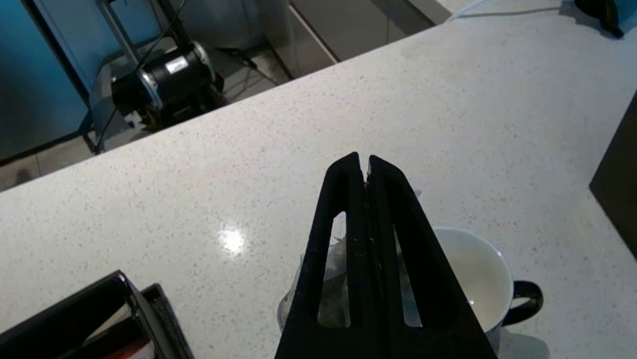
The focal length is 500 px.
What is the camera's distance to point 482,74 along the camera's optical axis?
62.1 cm

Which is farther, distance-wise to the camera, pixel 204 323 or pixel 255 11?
pixel 255 11

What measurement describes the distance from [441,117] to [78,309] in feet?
1.386

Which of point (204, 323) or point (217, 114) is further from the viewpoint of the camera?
point (217, 114)

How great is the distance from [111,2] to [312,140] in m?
0.982

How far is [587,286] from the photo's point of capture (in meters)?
0.440

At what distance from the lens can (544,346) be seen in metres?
0.413

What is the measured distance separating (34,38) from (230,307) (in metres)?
1.423

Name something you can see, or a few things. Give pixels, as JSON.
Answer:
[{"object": "tea bag", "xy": [331, 284]}]

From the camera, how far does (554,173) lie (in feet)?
1.695

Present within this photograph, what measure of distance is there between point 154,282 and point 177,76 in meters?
0.914

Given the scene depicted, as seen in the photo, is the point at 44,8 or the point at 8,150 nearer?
the point at 44,8

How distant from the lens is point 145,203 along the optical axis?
546mm

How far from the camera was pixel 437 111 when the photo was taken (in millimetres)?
590

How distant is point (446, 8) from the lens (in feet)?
2.356

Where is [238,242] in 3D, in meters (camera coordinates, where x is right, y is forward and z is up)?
(-0.081, 0.504, -0.064)

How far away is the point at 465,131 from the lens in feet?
1.853

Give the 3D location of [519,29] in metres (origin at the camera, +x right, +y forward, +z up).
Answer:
(0.266, 0.667, 0.198)
